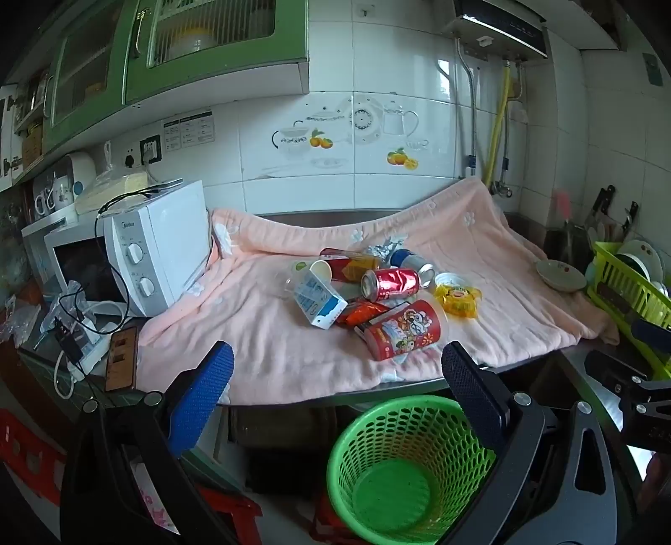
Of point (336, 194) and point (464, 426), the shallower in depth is point (464, 426).
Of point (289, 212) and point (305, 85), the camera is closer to point (305, 85).
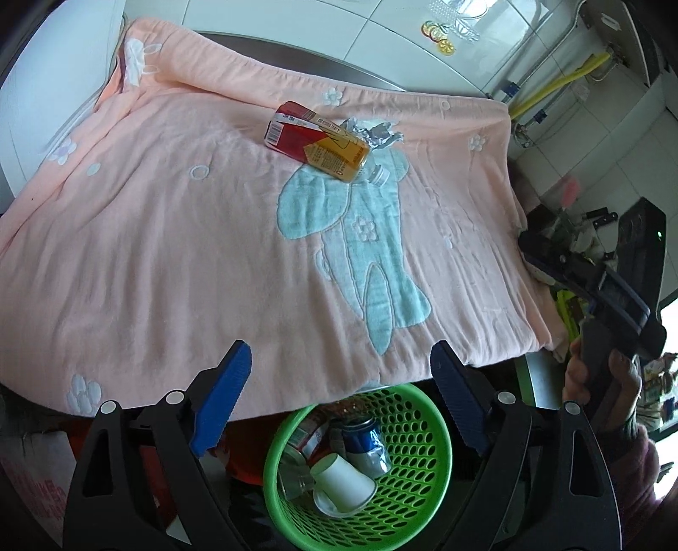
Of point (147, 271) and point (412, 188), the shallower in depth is point (147, 271).
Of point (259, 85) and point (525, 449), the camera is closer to point (525, 449).
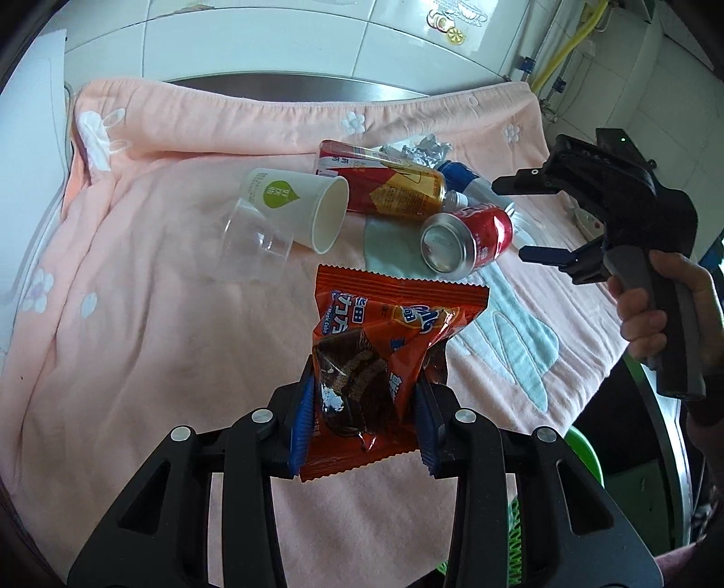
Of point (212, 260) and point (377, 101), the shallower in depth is point (212, 260).
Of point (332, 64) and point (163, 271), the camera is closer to point (163, 271).
